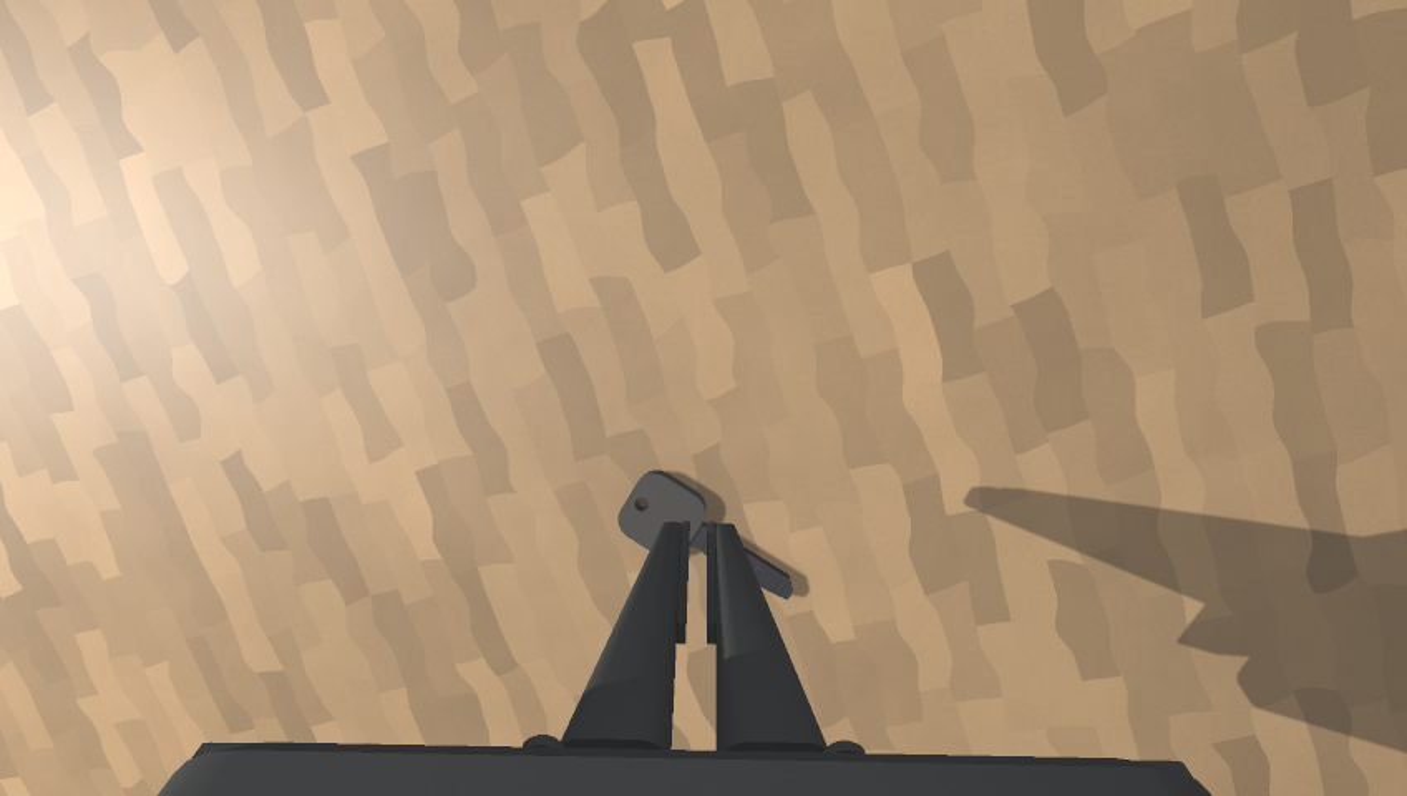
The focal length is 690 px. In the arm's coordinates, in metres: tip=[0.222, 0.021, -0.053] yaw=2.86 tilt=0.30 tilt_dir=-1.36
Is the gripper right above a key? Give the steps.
Key: pixel (679, 506)
Where the gripper would land: (724, 468)
Error right in the image ≈ -0.012 m
Error up in the image ≈ -0.011 m
Image right, in the arm's axes = (cos(yaw), sin(yaw)) = (cos(2.86), sin(2.86)) = (-0.961, 0.278)
Image up, in the arm's axes = (-sin(yaw), cos(yaw)) = (-0.278, -0.961)
Move = error right * image right + error up * image up = -0.012 * (-0.961, 0.278) + (-0.011) * (-0.278, -0.961) = (0.015, 0.007) m
Target = tip + move = (0.222, 0.021) + (0.015, 0.007) = (0.237, 0.028) m
Length of the move = sqrt(0.015^2 + 0.007^2) = 0.017 m
Lined up (within 0.02 m)? 0.017 < 0.02, so yes
